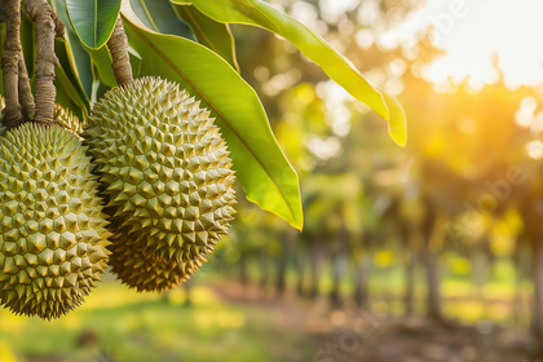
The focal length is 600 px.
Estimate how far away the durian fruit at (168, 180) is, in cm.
94.9
